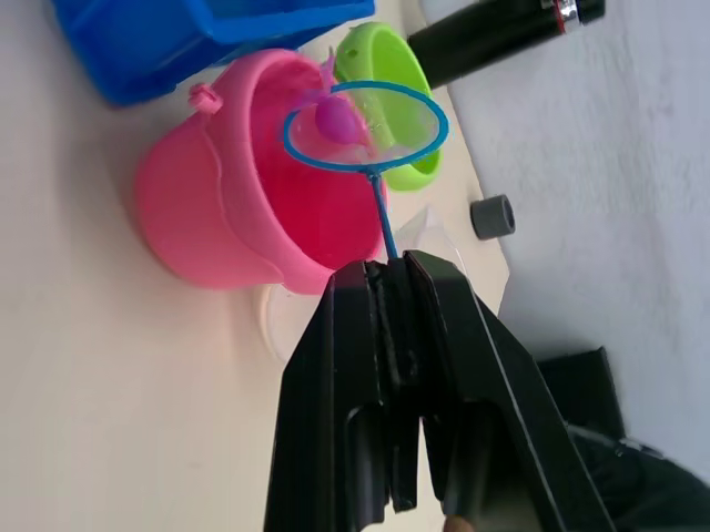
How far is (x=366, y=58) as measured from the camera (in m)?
0.319

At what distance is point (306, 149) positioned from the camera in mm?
203

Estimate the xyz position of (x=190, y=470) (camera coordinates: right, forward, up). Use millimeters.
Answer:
(-82, 216, -104)

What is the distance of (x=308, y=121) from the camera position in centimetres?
21.0

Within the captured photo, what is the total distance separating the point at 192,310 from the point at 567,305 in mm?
839

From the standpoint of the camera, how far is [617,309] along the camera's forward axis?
84.2 cm

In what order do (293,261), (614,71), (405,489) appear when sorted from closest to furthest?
1. (405,489)
2. (293,261)
3. (614,71)

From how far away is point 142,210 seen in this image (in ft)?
0.702

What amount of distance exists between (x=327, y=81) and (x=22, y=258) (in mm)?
162

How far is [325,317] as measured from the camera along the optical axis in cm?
6.9

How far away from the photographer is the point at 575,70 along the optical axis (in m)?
0.644

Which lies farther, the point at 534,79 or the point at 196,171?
the point at 534,79

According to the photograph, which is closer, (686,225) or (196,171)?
(196,171)

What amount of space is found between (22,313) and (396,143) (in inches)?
6.76

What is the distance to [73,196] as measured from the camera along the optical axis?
195 millimetres

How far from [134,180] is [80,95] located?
0.147 ft

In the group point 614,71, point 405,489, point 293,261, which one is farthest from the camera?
point 614,71

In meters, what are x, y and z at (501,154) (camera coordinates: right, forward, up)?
(0.257, 0.751, 0.187)

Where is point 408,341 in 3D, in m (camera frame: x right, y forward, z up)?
(0.009, 0.069, -0.013)

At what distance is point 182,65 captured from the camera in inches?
7.82

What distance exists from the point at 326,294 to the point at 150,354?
16.8cm

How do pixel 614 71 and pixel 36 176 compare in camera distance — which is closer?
pixel 36 176

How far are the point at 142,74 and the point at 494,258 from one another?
599 millimetres
